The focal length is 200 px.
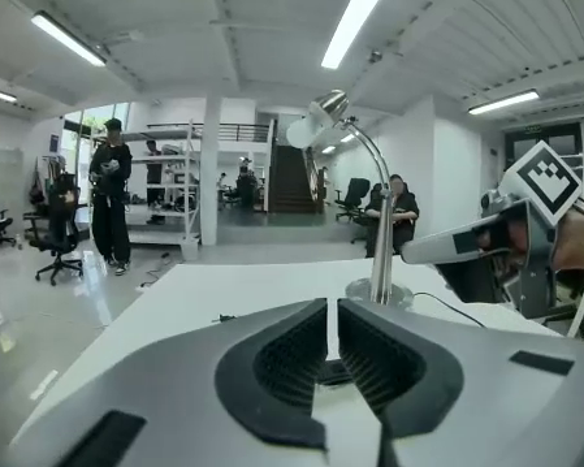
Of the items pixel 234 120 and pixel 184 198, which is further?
pixel 234 120

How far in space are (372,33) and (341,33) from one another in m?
0.623

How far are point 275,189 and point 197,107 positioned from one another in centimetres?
253.1

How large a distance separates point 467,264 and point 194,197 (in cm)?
356.7

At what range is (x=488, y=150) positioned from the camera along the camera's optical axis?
2.441 meters

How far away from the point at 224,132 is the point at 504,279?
209.64 inches

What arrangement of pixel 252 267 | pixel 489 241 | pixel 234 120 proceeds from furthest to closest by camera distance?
pixel 234 120 > pixel 252 267 > pixel 489 241

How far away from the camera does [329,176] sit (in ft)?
15.901

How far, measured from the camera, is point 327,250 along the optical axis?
3035 millimetres

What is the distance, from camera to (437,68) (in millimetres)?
1611

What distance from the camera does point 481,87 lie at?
64.42 inches

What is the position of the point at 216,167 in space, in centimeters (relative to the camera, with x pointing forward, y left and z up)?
(298.9, 122.2, 101.7)

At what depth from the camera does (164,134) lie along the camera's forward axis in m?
2.604

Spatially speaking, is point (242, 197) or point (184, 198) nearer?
point (184, 198)

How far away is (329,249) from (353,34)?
281.2 cm

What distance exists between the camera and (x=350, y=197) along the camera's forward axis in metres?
4.126

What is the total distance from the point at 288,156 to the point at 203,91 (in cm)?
241.6

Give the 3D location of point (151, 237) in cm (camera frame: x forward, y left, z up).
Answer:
(271.3, 207.4, -10.3)

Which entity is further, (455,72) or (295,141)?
(455,72)

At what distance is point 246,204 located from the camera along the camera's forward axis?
4685mm

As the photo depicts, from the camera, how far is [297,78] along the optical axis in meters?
2.577

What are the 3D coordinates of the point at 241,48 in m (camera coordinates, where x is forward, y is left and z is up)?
(1.916, 0.786, 2.334)

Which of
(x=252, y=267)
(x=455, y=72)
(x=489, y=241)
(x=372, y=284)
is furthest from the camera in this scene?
(x=455, y=72)
